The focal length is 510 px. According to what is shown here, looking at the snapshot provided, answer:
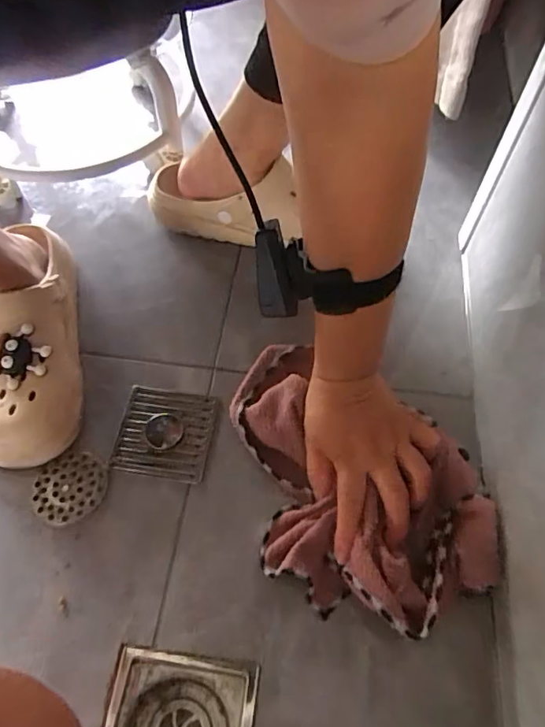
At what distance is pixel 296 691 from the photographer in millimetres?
355

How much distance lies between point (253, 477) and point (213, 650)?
127mm

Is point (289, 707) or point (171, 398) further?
point (171, 398)

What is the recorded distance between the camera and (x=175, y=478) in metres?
0.43

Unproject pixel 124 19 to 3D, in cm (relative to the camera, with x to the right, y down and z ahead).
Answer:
(-13.1, -30.4, 45.5)

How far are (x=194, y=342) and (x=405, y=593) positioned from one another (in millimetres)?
286

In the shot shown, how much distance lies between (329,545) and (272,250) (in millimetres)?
224

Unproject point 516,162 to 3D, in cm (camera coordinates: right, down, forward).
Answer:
(21.0, -17.3, 44.3)

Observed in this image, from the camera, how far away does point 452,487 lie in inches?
16.02

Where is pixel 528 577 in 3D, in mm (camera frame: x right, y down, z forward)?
(165, 138, 330)

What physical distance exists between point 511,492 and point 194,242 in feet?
1.28

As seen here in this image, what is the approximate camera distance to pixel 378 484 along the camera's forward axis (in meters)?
0.39

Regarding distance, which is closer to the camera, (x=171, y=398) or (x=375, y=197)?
(x=375, y=197)

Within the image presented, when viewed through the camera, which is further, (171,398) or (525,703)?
(171,398)

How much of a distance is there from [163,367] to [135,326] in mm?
58

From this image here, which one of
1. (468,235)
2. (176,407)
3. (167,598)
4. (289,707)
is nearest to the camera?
(289,707)

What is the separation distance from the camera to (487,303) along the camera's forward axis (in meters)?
0.47

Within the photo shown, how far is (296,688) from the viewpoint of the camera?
356 mm

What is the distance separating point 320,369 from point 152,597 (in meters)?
0.21

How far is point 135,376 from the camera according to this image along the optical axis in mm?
480

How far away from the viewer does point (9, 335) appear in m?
0.42

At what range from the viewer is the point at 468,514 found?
385mm

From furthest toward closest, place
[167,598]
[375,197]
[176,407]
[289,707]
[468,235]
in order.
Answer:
[468,235] → [176,407] → [167,598] → [289,707] → [375,197]
